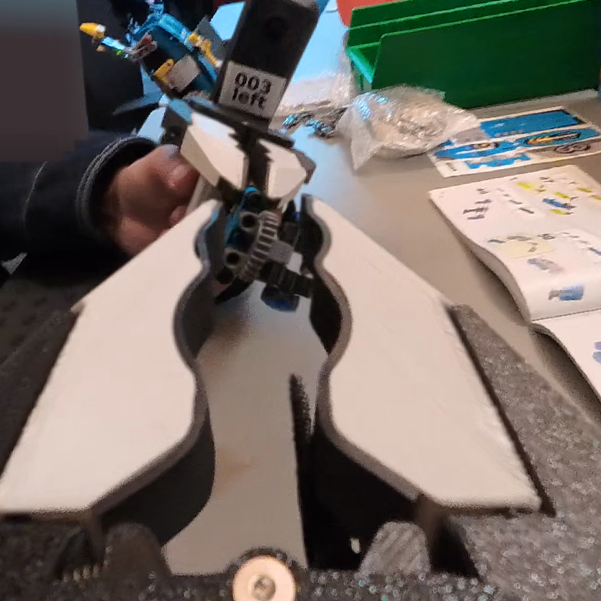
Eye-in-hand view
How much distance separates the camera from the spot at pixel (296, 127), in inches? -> It's roughly 26 inches from the lens.
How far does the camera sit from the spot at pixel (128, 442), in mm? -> I'd say 71 millimetres.
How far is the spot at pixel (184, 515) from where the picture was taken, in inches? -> Approximately 3 inches.
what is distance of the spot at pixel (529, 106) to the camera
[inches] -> The spot at pixel (529, 106) sits about 24 inches away.
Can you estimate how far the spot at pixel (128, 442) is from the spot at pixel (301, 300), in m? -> 0.30 metres or so.
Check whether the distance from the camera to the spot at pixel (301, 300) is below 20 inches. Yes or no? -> yes
